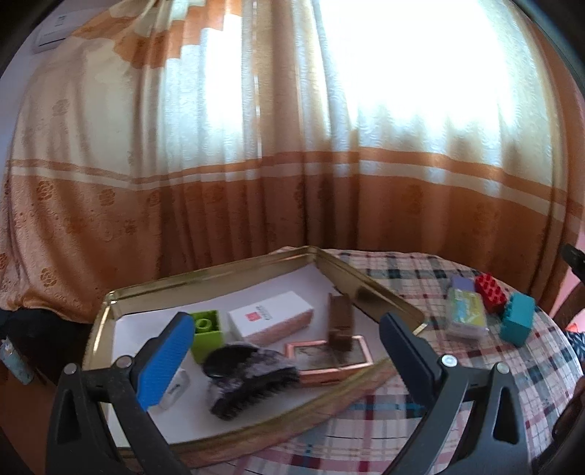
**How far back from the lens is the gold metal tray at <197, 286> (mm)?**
258 mm

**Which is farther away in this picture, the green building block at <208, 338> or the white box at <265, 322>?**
The white box

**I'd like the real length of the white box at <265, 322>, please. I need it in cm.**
8.1 cm

